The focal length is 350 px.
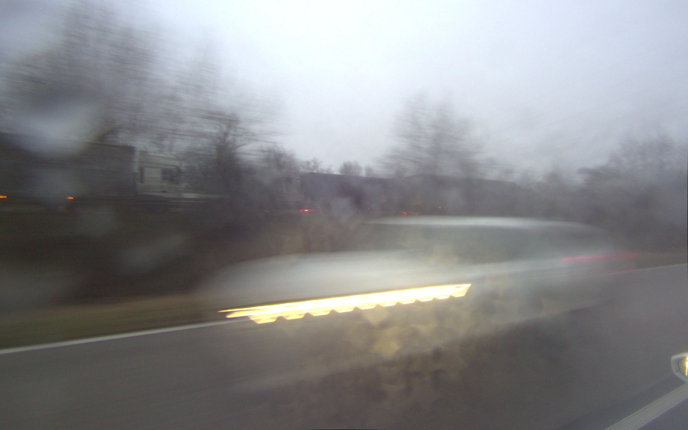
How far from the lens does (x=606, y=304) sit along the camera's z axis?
4.69 metres

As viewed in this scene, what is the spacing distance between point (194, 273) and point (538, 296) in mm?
7507

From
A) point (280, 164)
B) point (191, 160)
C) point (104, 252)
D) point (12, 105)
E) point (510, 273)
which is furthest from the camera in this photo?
point (280, 164)

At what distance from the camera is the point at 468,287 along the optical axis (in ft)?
12.2

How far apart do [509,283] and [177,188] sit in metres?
8.84

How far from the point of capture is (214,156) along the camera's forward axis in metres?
11.1

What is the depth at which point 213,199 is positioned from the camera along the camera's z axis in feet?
33.7

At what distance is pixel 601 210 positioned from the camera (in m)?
19.8

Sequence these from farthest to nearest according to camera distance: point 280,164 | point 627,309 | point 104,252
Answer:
point 280,164 → point 104,252 → point 627,309

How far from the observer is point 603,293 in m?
4.75

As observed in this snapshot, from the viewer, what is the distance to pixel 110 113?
907cm

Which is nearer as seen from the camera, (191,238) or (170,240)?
(191,238)

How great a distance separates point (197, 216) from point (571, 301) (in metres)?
10.0

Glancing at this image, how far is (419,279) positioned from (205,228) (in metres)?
8.00

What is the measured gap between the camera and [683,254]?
14810mm

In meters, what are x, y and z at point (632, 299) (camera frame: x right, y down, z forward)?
(4.12, 1.14, 5.09)

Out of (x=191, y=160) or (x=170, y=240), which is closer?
(x=170, y=240)

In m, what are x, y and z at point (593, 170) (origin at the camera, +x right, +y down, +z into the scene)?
(17.68, -3.23, 25.28)

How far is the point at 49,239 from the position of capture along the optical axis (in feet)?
24.3

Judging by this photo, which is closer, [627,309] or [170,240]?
[627,309]

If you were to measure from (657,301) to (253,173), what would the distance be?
38.0 ft

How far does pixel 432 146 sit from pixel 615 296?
11.3 meters

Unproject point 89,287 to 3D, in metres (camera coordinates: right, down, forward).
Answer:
(-7.51, 1.95, 10.30)
